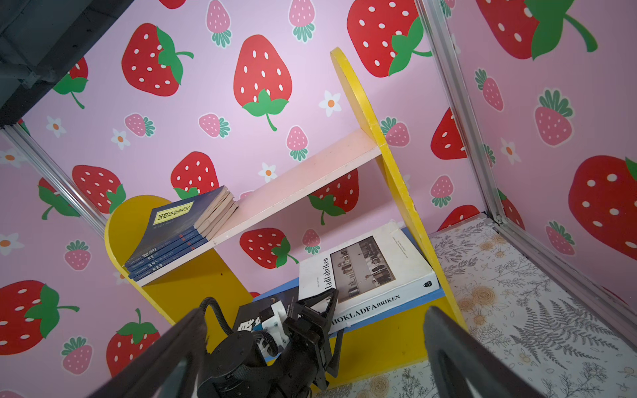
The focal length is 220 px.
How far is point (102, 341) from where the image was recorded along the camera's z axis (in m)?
0.70

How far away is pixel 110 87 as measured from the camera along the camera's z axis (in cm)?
66.9

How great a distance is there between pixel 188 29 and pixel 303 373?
0.77m

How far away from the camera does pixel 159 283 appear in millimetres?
453

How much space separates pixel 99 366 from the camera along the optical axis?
67.6cm

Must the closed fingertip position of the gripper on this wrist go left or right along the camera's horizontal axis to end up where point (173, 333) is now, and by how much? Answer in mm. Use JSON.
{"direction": "left", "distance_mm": 48}

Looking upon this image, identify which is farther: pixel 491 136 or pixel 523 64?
pixel 491 136

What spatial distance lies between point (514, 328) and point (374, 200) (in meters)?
0.41

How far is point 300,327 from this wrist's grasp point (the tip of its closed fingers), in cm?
26.2

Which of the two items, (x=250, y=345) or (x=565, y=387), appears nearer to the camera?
(x=250, y=345)

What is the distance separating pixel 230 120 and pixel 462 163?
0.69m

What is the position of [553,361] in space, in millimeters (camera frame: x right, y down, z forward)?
(369, 242, 344)

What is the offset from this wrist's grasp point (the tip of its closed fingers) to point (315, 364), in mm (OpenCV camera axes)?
(1, 168, 211)

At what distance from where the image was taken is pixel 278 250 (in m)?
0.82

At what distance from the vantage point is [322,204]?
2.417 ft

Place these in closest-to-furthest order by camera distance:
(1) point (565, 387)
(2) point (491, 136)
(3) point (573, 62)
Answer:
1. (3) point (573, 62)
2. (1) point (565, 387)
3. (2) point (491, 136)

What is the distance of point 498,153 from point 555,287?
0.28 m

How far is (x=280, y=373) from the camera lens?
11.06 inches

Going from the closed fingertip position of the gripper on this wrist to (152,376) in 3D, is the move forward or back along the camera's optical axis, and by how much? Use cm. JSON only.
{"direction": "back", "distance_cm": 3.0}

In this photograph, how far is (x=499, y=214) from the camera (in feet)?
2.13

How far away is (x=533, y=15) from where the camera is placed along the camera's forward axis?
0.979 feet

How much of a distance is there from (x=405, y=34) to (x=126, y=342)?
1.22 meters

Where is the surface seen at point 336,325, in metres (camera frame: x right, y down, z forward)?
(0.040, 0.228, 0.415)

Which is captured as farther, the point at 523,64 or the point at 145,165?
the point at 145,165

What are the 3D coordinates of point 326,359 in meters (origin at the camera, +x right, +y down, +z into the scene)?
(0.017, 0.221, 0.319)

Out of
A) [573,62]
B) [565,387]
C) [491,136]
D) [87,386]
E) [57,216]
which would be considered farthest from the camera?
[57,216]

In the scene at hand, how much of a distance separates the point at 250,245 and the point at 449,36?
81.6 centimetres
